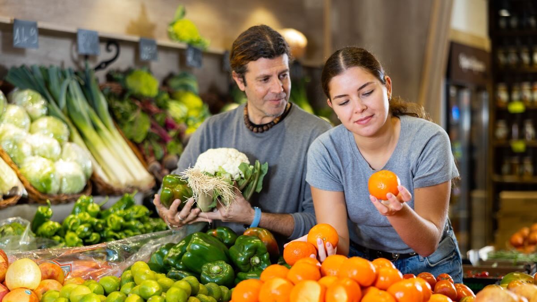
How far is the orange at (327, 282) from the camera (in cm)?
139.6
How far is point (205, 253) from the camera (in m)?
1.989
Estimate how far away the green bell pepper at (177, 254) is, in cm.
205.1
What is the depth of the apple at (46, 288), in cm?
182.1
